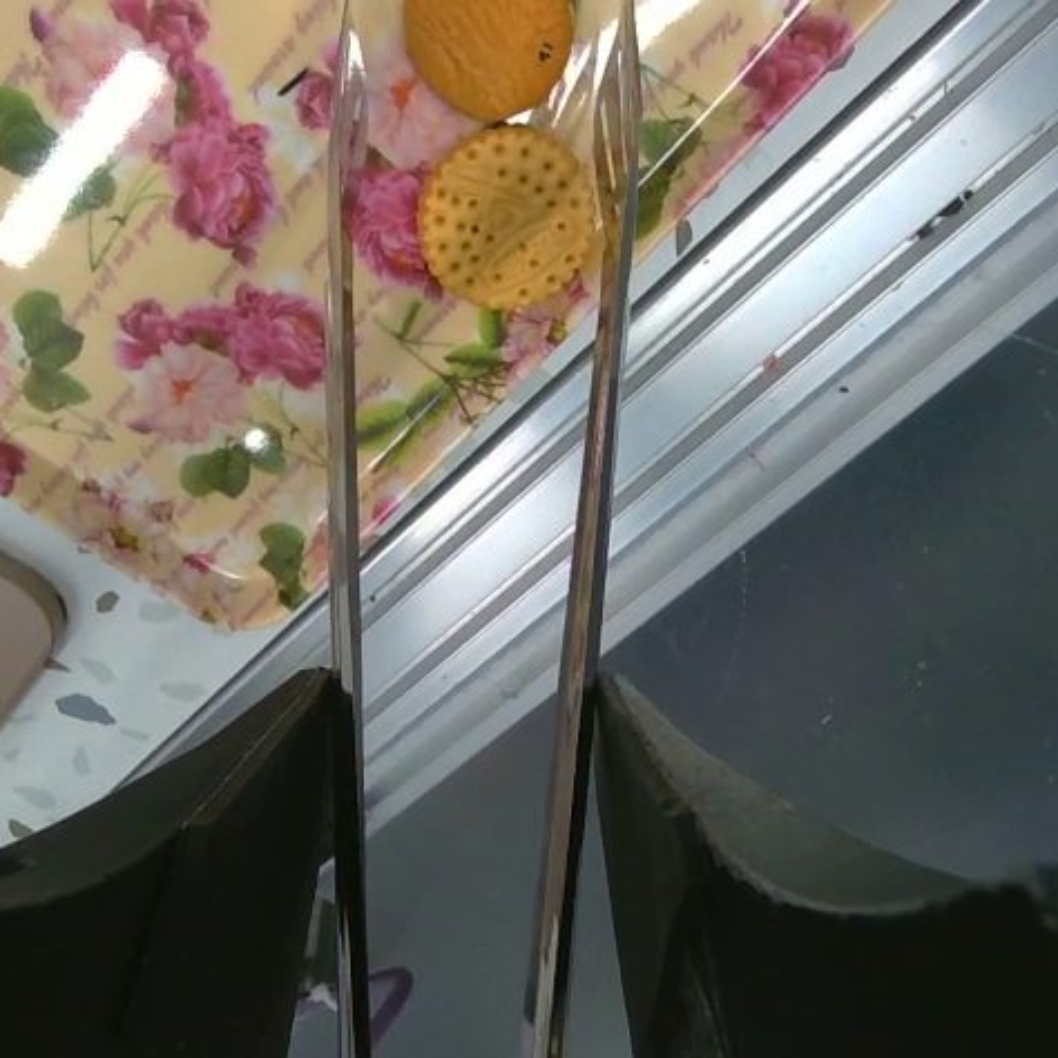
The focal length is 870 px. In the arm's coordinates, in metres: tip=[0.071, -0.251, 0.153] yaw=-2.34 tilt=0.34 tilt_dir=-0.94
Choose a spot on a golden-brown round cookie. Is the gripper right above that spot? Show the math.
Golden-brown round cookie: at (492, 56)
Spot straight below the gripper: (452, 413)
Error right in the picture ≈ 0.011 m
Error up in the picture ≈ 0.095 m
Picture right, in the arm's axes = (cos(yaw), sin(yaw)) = (cos(-2.34), sin(-2.34)) = (-0.696, -0.718)
Picture up, in the arm's axes = (-sin(yaw), cos(yaw)) = (0.718, -0.696)
Move = error right × picture right + error up × picture up = 0.011 × (-0.696, -0.718) + 0.095 × (0.718, -0.696) = (0.061, -0.074) m
Target = tip + move = (0.071, -0.251) + (0.061, -0.074) = (0.132, -0.325) m
Distance to move = √(0.061² + (-0.074)²) = 0.096 m
Lined up (within 0.02 m)? 0.096 ≥ 0.02, so no
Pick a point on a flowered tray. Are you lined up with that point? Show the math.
Flowered tray: at (52, 206)
Spot straight below the gripper: (452, 413)
Error right in the picture ≈ -0.107 m
Error up in the picture ≈ 0.058 m
Picture right, in the arm's axes = (cos(yaw), sin(yaw)) = (cos(-2.34), sin(-2.34)) = (-0.696, -0.718)
Picture up, in the arm's axes = (-sin(yaw), cos(yaw)) = (0.718, -0.696)
Move = error right × picture right + error up × picture up = -0.107 × (-0.696, -0.718) + 0.058 × (0.718, -0.696) = (0.116, 0.036) m
Target = tip + move = (0.071, -0.251) + (0.116, 0.036) = (0.187, -0.215) m
Distance to move = √(0.116² + 0.036²) = 0.121 m
Lined up (within 0.02 m)? 0.121 ≥ 0.02, so no
